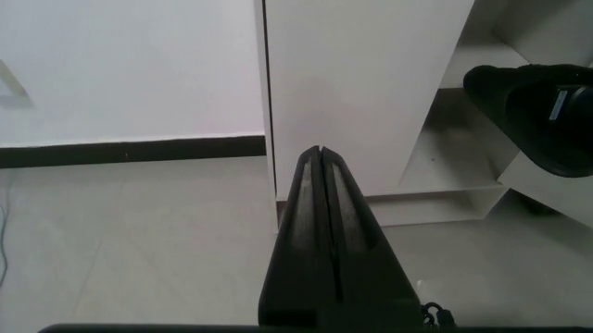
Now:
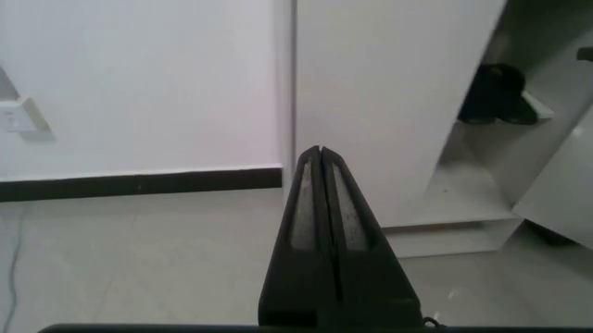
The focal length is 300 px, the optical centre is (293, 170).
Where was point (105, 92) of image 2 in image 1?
[81, 56]
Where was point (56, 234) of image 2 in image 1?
[44, 202]
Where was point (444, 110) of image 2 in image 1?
[428, 75]
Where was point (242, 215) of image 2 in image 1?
[229, 183]
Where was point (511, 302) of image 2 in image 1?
[491, 268]
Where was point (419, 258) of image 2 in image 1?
[404, 226]
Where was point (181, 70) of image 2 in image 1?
[159, 32]
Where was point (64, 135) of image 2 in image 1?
[43, 101]
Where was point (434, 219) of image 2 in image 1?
[419, 188]
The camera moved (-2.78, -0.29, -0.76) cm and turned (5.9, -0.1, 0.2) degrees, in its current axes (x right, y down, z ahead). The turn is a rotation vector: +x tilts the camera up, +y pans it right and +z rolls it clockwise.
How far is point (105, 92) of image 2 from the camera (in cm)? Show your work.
Match in image 1: (81, 56)
Lens distortion: small
Corrected for the turn = (81, 56) rotated by (-5.9, 0.1, -0.2) degrees = (88, 91)
Parallax in x = 88 - 105 = -17 px
Pixels from centre = 88 - 293 = -205 px
Depth = (focal length · move right - pixels from centre · move ahead) / parallax = (300 · (-2.78) - (-205) · (-0.76)) / (-17) = (-834 - 155.8) / (-17) = -989.8 / (-17) = 58.2 cm
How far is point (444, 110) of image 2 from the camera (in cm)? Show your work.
Match in image 1: (428, 75)
Lens distortion: small
Corrected for the turn = (428, 75) rotated by (-5.9, 0.1, -0.2) degrees = (425, 108)
Parallax in x = 425 - 444 = -19 px
Pixels from centre = 425 - 293 = 132 px
Depth = (focal length · move right - pixels from centre · move ahead) / parallax = (300 · (-2.78) - 132 · (-0.76)) / (-19) = (-834 - (-100.32)) / (-19) = -733.68 / (-19) = 38.6 cm
